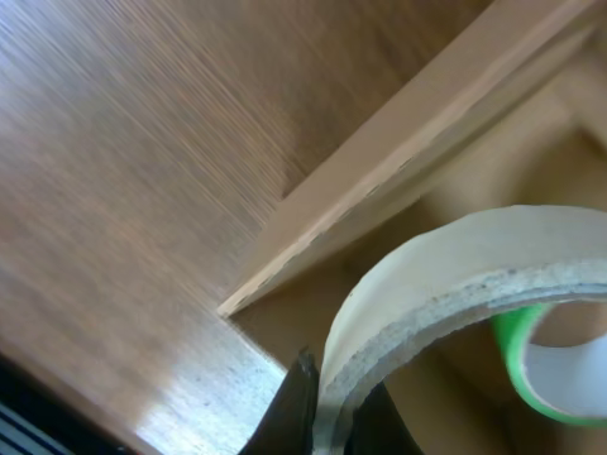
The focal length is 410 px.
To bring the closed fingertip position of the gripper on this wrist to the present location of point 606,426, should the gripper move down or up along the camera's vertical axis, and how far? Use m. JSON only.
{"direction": "down", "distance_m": 0.056}

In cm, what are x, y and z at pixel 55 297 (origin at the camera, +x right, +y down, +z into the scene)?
(-15.4, 4.4, 26.7)

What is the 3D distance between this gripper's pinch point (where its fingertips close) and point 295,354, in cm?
4.1

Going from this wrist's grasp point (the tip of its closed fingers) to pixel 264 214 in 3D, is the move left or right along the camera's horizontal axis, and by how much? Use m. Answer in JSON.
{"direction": "left", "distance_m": 0.027}

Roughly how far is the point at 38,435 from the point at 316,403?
313 millimetres

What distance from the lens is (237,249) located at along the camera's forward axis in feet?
0.76

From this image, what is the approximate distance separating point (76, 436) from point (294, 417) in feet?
1.03

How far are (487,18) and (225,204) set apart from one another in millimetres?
149

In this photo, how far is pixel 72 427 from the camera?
308 mm

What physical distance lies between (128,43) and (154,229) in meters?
0.10

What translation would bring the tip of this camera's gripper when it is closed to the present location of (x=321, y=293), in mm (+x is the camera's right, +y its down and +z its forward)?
(1, -6, 80)

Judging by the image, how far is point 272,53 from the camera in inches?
7.46

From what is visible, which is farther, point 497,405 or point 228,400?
point 228,400

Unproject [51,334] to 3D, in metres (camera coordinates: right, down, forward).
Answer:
(-0.164, 0.070, 0.280)

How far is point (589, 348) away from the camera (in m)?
0.20

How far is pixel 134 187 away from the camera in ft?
0.75

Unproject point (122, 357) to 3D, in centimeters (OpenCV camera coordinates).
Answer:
(-11.9, 8.5, 27.9)

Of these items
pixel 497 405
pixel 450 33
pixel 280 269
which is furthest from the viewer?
pixel 497 405

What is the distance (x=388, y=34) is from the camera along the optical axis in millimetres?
179

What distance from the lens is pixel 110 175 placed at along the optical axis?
8.92 inches

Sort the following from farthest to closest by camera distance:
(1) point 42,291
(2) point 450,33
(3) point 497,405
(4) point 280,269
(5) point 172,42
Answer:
(1) point 42,291 > (3) point 497,405 > (5) point 172,42 > (2) point 450,33 > (4) point 280,269

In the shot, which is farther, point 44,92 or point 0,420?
point 0,420

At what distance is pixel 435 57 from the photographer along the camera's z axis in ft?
0.59

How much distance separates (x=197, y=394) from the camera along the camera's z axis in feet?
0.93

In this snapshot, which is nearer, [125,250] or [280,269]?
[280,269]

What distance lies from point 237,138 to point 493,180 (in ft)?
0.42

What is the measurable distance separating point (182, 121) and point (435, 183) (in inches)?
5.09
